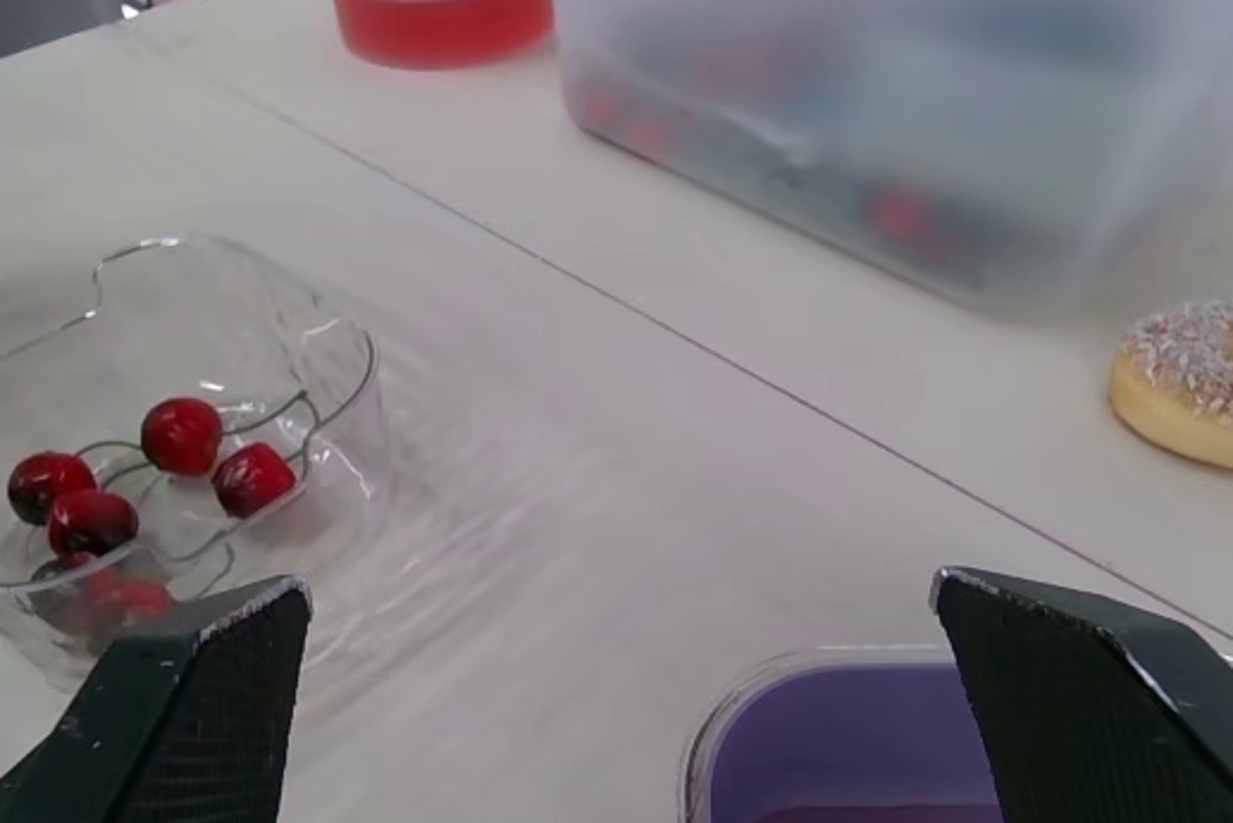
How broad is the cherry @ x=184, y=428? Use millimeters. 30 millimeters
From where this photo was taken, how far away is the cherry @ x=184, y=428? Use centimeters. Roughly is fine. 37 centimeters
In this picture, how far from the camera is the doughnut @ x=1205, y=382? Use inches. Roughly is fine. 13 inches
